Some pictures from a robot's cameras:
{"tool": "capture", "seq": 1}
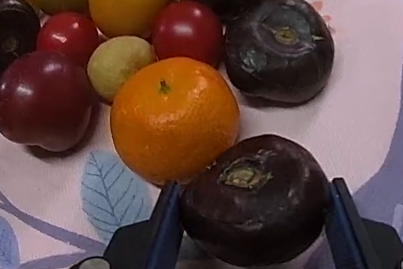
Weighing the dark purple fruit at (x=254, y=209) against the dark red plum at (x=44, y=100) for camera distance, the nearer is the dark purple fruit.
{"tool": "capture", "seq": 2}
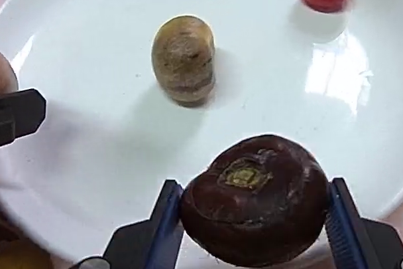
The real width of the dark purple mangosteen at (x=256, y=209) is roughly 3.9 centimetres.
